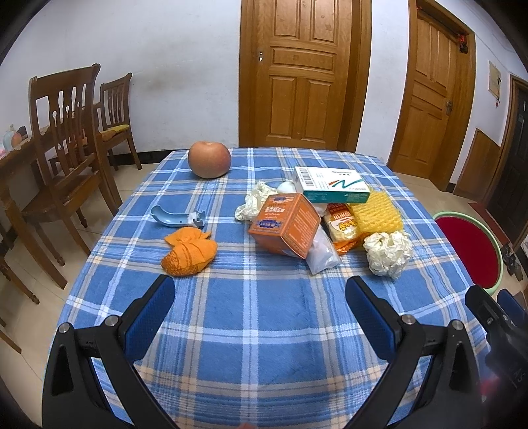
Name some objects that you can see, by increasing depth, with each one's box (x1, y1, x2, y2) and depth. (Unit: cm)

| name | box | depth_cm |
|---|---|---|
| blue plastic part | [346, 278, 396, 363] | 6.2 |
| blue plastic part | [124, 276, 175, 363] | 6.4 |
| crumpled white paper | [363, 230, 413, 280] | 17.0 |
| orange cardboard box | [249, 193, 320, 259] | 17.2 |
| clear plastic bag | [306, 225, 340, 274] | 18.4 |
| yellow sponge | [349, 191, 403, 235] | 20.4 |
| snack packet | [323, 204, 365, 255] | 21.8 |
| white and teal box | [294, 166, 371, 203] | 21.9 |
| crumpled white paper | [234, 181, 278, 221] | 23.0 |
| blue plastic part | [151, 205, 205, 228] | 24.8 |
| wooden chair | [50, 73, 142, 175] | 127.4 |

